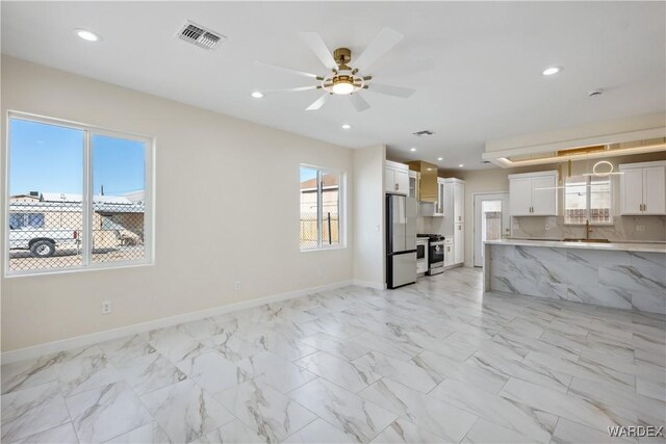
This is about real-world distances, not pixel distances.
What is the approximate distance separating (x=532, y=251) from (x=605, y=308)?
1.24 metres

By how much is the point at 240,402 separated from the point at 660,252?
219 inches

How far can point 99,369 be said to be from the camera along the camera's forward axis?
266cm

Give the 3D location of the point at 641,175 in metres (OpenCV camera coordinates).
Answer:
(5.79, -0.88, 5.79)

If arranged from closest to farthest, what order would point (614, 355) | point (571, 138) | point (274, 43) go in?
point (274, 43) → point (614, 355) → point (571, 138)

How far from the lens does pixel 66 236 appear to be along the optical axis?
3160 mm

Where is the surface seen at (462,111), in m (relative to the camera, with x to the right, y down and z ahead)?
(1.72, -1.46, 4.09)

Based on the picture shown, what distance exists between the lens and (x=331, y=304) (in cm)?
478

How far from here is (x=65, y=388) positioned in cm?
237

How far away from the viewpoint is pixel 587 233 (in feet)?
21.5

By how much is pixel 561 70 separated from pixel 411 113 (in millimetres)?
1674

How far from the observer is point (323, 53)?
2197 mm

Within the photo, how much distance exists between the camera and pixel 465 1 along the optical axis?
6.65 feet

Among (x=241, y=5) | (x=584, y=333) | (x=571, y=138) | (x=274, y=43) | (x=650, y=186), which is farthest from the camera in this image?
(x=650, y=186)

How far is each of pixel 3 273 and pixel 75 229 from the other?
0.66 metres

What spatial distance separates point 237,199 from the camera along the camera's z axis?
4398 millimetres

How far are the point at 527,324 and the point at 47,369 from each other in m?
5.03

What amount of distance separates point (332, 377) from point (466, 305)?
3.03 meters

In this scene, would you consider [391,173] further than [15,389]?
Yes

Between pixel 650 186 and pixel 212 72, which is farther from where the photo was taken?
pixel 650 186

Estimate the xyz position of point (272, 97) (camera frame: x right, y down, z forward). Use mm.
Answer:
(-721, -1480, 3652)

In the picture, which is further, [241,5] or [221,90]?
[221,90]

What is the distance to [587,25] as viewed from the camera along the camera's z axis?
2287 millimetres
